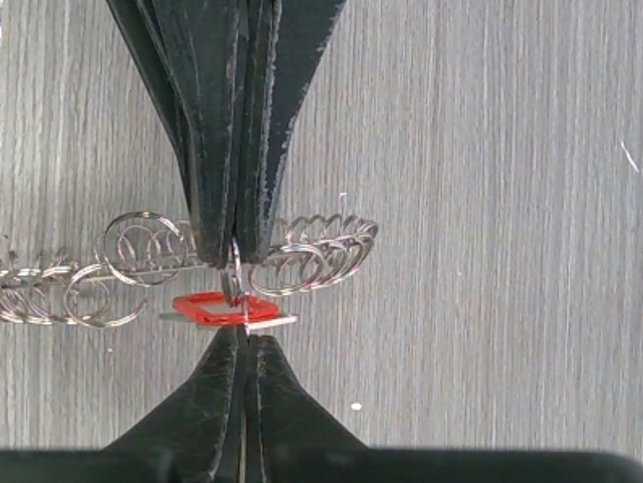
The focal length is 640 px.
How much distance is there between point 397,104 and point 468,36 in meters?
0.06

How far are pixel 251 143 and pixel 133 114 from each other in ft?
0.60

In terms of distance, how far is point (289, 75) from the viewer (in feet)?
0.42

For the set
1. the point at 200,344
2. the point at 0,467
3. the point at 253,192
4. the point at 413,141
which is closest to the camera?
the point at 0,467

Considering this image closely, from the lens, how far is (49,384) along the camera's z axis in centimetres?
27.7

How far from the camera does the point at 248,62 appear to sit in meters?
0.12

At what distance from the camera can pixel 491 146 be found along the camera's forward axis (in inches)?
14.92

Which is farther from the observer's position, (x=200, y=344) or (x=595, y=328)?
(x=595, y=328)

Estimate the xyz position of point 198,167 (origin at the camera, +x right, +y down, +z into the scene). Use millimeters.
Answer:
(-27, -16, 137)

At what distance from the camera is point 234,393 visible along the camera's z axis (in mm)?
101

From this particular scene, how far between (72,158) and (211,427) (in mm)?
230

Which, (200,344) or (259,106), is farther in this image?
(200,344)

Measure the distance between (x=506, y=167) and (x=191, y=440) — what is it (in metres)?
0.33

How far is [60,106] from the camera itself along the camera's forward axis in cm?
28.2

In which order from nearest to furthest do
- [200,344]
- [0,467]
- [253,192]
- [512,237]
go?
[0,467] → [253,192] → [200,344] → [512,237]

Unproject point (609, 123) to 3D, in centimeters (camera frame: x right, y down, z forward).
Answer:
(17.8, -7.2, 41.5)

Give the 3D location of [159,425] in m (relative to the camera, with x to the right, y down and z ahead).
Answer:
(-0.023, 0.026, 0.087)

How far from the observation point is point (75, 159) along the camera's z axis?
0.28 m

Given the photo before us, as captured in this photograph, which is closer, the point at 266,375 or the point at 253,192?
the point at 266,375

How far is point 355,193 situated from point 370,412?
118mm

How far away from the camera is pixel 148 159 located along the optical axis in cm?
29.8

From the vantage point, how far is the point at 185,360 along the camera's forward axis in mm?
304

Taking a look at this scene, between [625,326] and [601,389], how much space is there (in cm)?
4.3
